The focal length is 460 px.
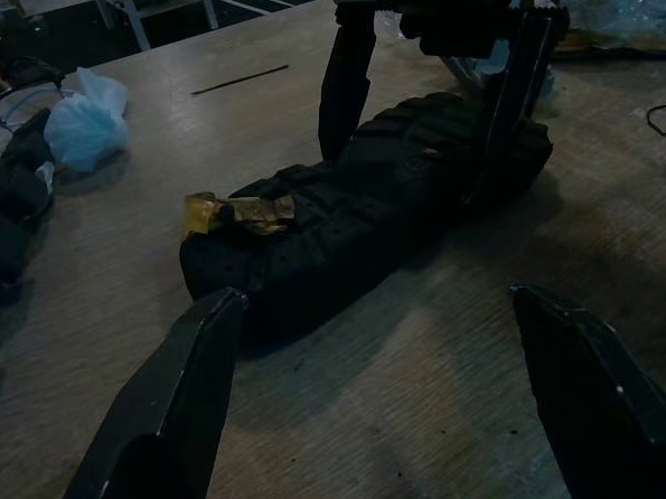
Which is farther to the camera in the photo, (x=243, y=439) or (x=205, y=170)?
(x=205, y=170)

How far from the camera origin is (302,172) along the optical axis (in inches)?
9.03

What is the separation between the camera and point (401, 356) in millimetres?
182

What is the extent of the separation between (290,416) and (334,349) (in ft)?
0.11

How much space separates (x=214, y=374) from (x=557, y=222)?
20.0 centimetres

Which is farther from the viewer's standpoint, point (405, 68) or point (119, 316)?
point (405, 68)

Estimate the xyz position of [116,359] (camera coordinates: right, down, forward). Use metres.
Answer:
(-0.095, 0.049, 0.206)

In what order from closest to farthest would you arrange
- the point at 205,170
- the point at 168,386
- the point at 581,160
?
the point at 168,386 → the point at 581,160 → the point at 205,170

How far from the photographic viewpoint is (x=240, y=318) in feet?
0.34

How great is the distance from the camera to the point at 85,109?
32.2cm

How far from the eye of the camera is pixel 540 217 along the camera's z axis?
0.23 m

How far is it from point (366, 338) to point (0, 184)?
239mm

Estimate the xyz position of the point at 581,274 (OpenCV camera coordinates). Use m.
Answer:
(0.111, 0.011, 0.202)

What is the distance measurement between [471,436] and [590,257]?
107mm

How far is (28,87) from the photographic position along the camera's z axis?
37.4 centimetres

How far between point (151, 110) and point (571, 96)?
1.097 feet

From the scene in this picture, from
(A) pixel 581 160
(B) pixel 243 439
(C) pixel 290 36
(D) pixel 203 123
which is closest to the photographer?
(B) pixel 243 439

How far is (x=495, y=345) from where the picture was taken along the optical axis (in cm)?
18.1

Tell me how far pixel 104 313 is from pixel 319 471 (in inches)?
5.41

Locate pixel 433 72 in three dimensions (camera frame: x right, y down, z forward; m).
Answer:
(0.084, -0.148, 0.379)

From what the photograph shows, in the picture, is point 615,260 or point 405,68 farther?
point 405,68

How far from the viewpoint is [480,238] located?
22.6cm

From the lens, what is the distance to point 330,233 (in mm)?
190
